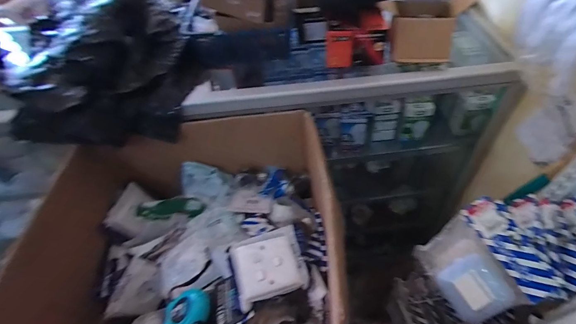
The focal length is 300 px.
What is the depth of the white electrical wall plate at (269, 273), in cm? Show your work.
Edge pixels: (235, 283), (304, 260)
Actual span ≈ 11.8 cm
Apparent span = √((304 - 235)² + (283 - 260)²) = 73 px
Distance = focal length × actual span / apparent span = 300 × 11.8 / 73 = 48.5 cm
